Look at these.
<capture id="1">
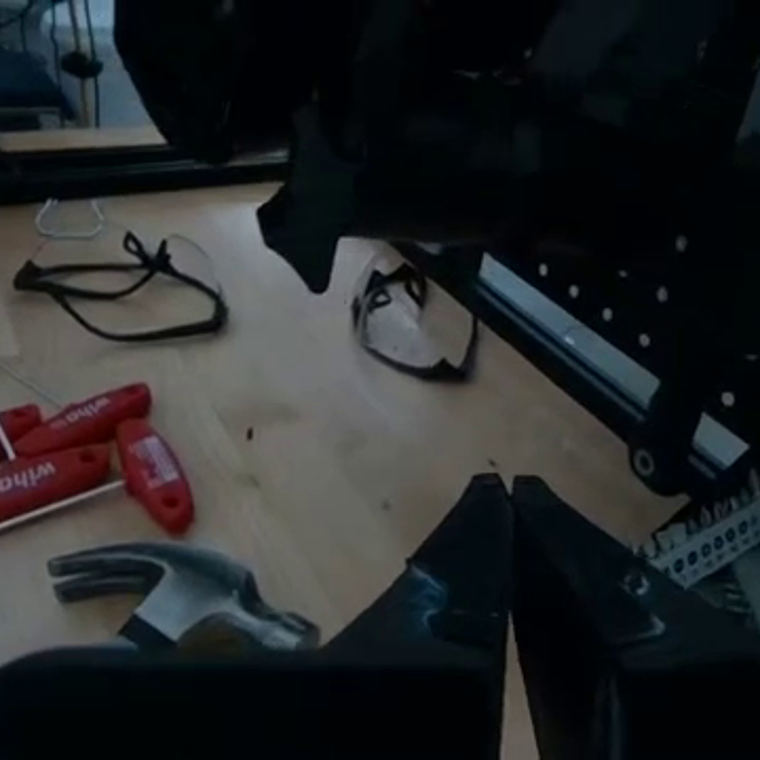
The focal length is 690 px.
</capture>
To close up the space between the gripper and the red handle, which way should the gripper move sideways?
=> Left.
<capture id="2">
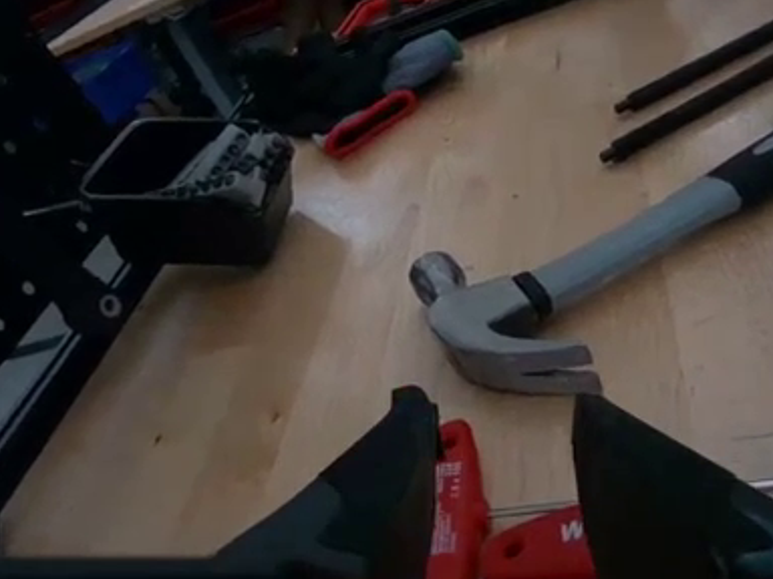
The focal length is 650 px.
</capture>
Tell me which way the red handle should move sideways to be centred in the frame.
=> Left.
